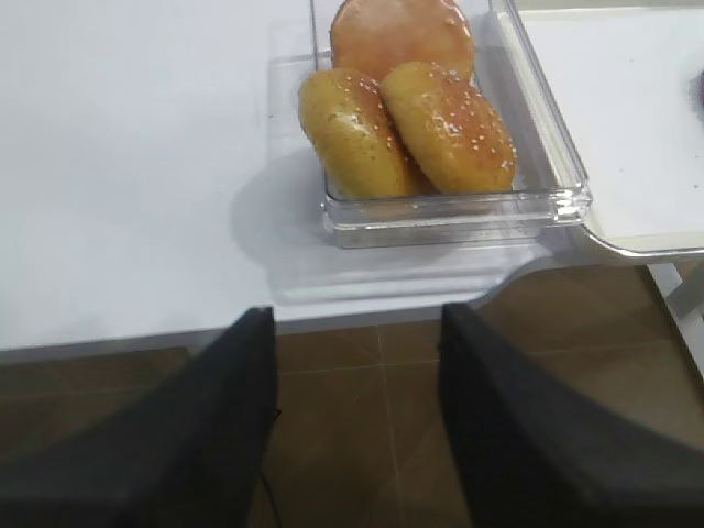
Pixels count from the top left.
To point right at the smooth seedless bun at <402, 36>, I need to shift 33 mm to the right and 64 mm up.
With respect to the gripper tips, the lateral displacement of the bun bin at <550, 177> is 111 mm to the right.
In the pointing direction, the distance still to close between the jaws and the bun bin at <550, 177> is 191 mm.
